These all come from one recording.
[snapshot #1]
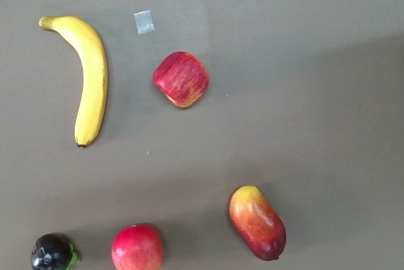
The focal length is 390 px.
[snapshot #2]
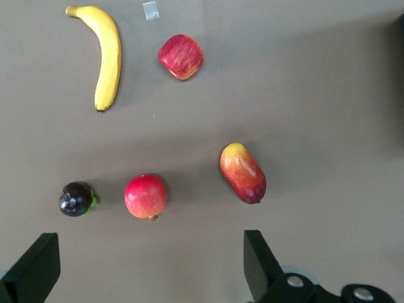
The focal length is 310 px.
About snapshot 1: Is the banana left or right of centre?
Left
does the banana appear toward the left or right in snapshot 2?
Left
